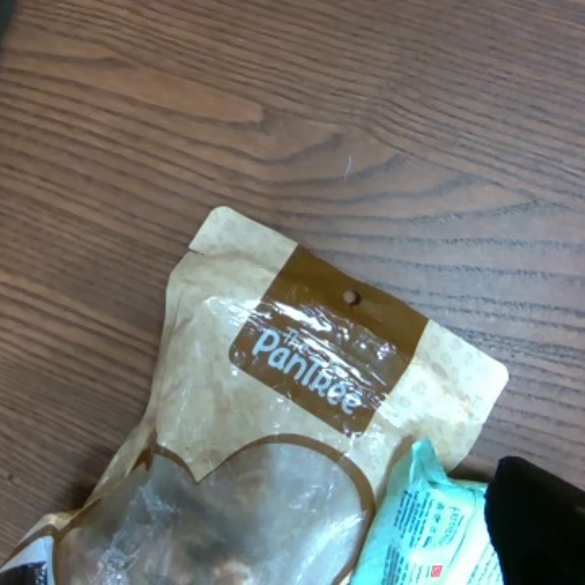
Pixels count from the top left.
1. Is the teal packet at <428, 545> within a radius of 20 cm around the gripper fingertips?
yes
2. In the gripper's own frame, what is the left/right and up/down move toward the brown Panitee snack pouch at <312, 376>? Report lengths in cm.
right: 3.6 cm; down: 6.1 cm
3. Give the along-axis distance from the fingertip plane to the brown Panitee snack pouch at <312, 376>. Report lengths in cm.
12.0 cm
